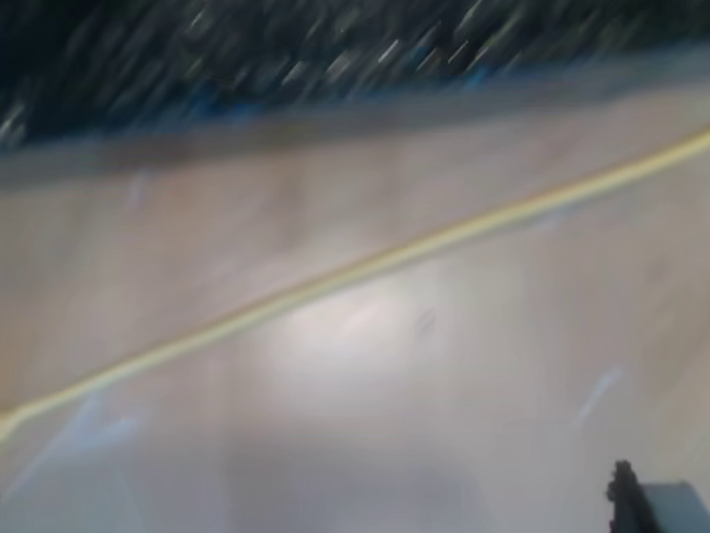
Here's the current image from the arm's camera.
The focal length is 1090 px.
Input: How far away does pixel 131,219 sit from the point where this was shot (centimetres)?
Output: Approximately 45.4 centimetres
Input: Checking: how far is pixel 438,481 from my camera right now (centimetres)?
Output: Approximately 43.7 centimetres
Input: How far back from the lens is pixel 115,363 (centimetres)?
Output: Approximately 45.5 centimetres
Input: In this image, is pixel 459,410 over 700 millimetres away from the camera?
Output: No
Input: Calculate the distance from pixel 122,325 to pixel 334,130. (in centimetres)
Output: Approximately 12.1 centimetres
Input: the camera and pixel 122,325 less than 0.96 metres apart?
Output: Yes
